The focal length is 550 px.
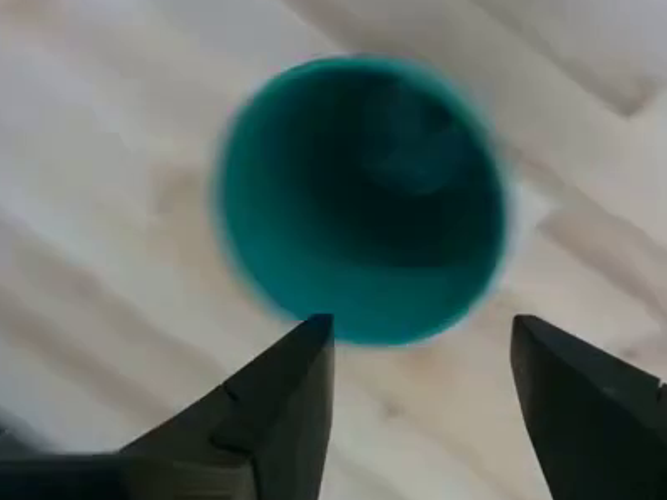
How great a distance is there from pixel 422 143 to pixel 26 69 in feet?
0.641

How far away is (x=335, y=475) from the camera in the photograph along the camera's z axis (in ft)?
1.038

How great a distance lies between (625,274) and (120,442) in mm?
310

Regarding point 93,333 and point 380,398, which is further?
point 93,333

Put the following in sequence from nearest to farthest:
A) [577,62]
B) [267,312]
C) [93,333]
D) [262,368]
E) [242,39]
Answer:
[262,368] < [577,62] < [242,39] < [267,312] < [93,333]

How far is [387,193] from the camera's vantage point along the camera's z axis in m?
0.226

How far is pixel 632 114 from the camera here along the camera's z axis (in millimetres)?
202

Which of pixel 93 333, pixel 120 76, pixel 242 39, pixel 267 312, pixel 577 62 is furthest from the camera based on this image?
pixel 93 333

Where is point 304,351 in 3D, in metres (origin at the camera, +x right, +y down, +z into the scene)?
(-0.004, 0.016, 0.087)

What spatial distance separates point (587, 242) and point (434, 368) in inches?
3.80

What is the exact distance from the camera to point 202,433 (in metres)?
0.062

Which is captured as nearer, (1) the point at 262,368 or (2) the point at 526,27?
(1) the point at 262,368

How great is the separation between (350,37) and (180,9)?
76 mm

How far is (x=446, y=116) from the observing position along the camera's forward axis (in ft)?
0.711

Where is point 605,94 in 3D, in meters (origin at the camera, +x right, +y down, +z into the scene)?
(0.106, -0.060, 0.202)

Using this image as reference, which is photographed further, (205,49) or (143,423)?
(143,423)

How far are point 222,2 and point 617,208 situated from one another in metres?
0.186

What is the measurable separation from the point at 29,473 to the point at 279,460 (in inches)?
1.30

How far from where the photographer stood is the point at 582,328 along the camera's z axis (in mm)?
240

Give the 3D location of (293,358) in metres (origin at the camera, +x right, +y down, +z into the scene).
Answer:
(-0.006, 0.016, 0.084)

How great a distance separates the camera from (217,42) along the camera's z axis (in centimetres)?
24.0

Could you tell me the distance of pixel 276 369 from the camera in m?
0.079

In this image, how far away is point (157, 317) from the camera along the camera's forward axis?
1.012ft
